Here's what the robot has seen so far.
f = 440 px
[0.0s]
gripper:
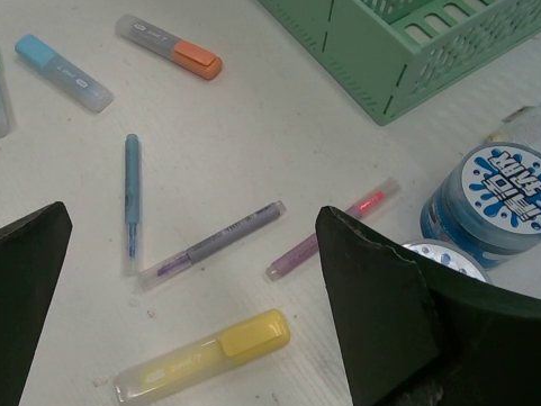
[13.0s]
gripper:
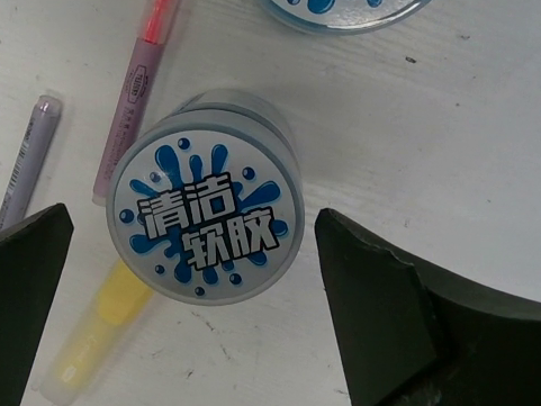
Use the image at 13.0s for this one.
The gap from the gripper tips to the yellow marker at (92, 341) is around 12.7 centimeters.
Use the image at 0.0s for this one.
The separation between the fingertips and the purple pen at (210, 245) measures 18.1 centimeters.
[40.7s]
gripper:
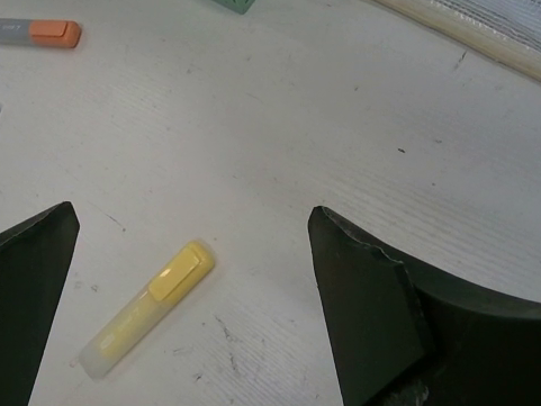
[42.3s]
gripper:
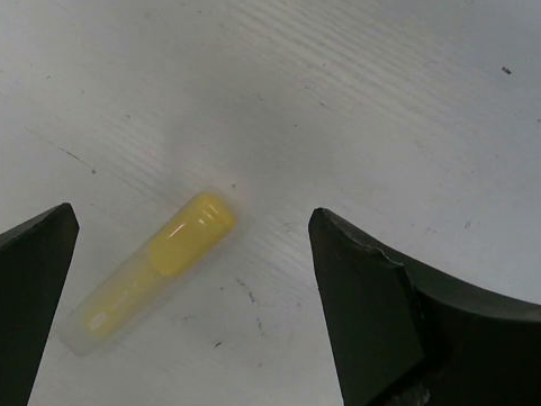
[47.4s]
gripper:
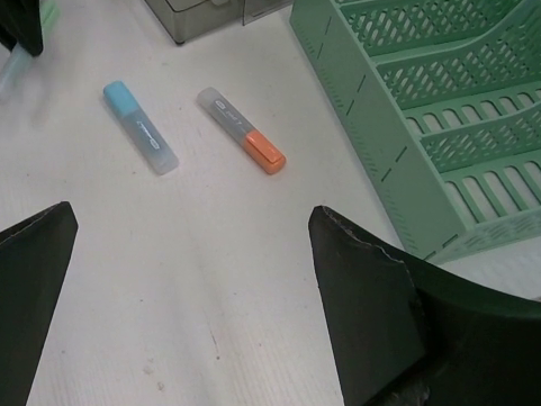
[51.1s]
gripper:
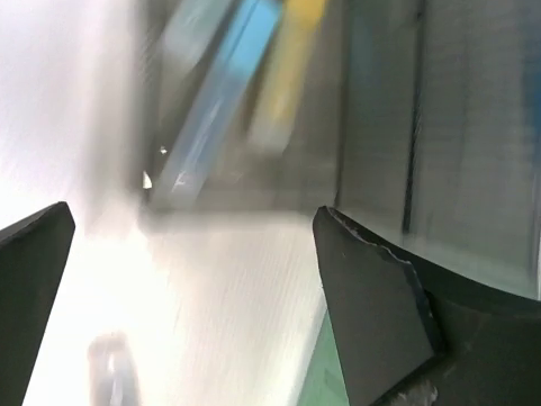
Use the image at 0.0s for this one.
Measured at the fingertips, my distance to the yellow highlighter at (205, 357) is 17.0 centimeters.
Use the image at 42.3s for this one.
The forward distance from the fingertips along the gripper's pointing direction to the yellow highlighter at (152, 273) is 1.7 centimeters.
